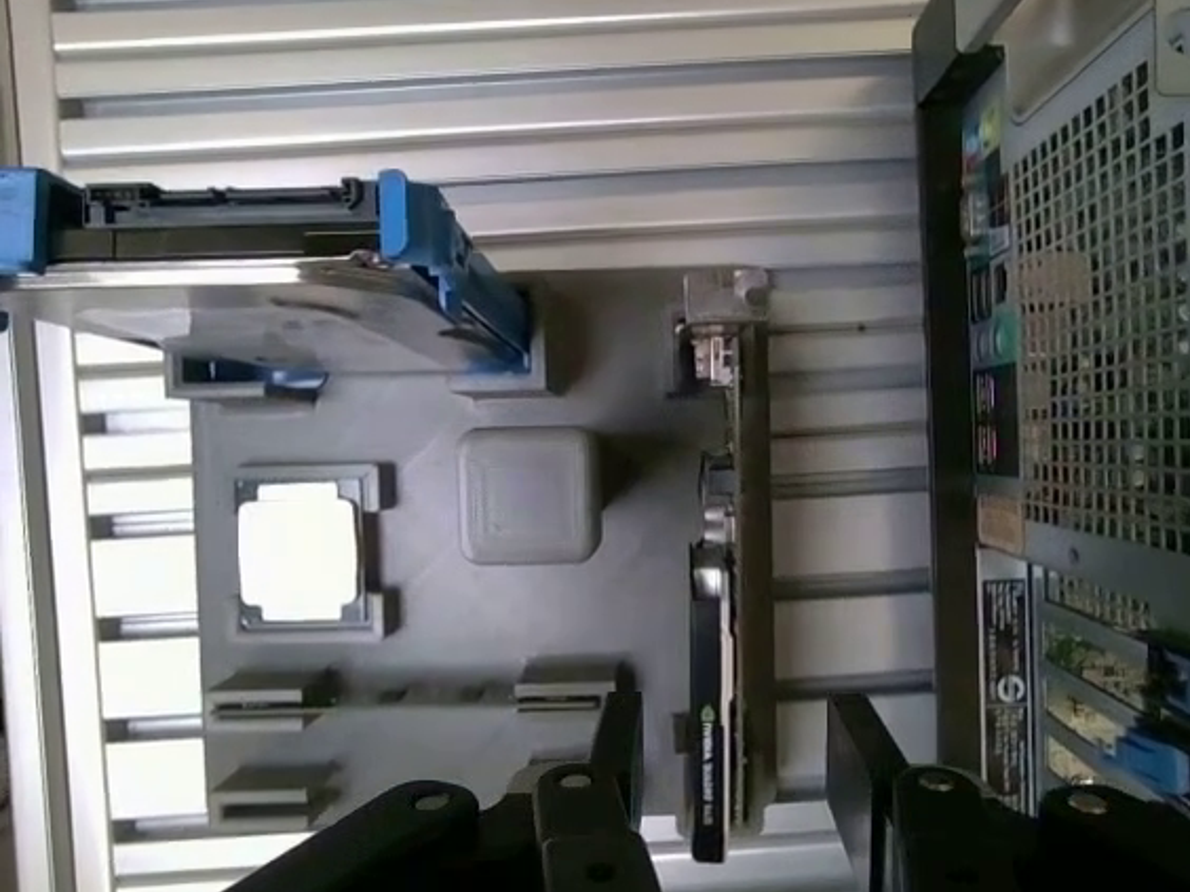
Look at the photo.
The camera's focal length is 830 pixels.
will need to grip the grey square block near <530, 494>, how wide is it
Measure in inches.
Around 1.2 inches.
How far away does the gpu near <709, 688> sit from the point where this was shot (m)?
Around 0.239 meters.
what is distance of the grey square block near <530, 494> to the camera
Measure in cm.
Around 17.1 centimeters.
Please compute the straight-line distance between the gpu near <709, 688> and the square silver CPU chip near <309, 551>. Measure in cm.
Around 15.6 centimeters.
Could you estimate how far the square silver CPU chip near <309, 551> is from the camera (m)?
Around 0.296 meters.
